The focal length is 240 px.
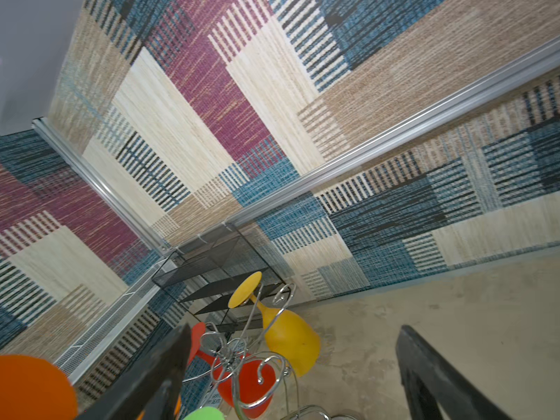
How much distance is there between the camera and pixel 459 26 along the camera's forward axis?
35.6cm

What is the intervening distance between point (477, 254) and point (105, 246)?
1085 millimetres

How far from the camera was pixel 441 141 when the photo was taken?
1.486 feet

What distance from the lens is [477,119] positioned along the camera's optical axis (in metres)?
0.411

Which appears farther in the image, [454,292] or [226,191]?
[226,191]

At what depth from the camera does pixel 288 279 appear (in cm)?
82.6

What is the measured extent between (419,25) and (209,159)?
1.752 ft

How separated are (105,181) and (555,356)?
1198 millimetres

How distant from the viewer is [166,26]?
50.3cm

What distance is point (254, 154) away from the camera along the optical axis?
0.607m

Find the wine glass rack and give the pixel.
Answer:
(232,355)

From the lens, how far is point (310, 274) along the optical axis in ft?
2.549

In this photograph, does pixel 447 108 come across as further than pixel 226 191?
No

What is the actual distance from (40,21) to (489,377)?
1.074m

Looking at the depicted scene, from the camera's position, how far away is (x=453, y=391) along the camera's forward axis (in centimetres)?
6.2

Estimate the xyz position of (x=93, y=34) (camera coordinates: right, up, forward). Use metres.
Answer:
(-0.428, 0.379, 0.566)

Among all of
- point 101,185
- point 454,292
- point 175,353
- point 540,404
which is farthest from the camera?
point 101,185

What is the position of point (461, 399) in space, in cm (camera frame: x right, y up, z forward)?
(4.8, -4.6, 5.9)
